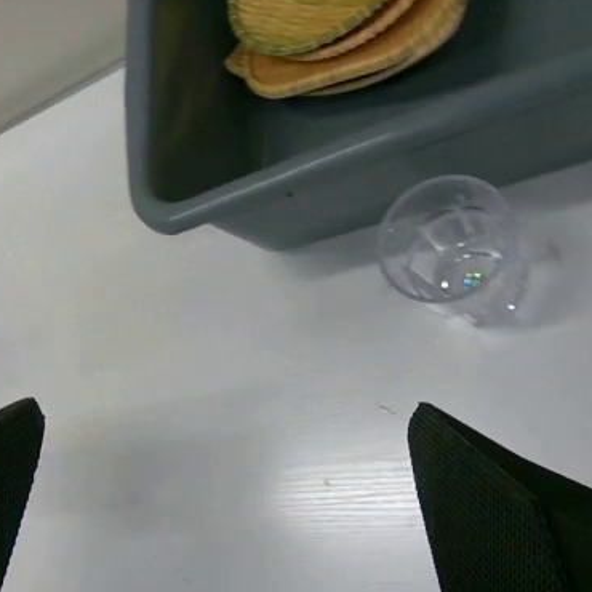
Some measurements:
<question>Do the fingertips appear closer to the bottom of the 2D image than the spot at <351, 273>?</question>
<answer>yes</answer>
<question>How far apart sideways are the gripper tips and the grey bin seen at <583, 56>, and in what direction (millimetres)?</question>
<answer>right: 171 millimetres</answer>
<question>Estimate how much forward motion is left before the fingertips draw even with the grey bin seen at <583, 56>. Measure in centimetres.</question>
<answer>approximately 22.3 centimetres</answer>
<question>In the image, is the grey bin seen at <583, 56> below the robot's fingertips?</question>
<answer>no</answer>
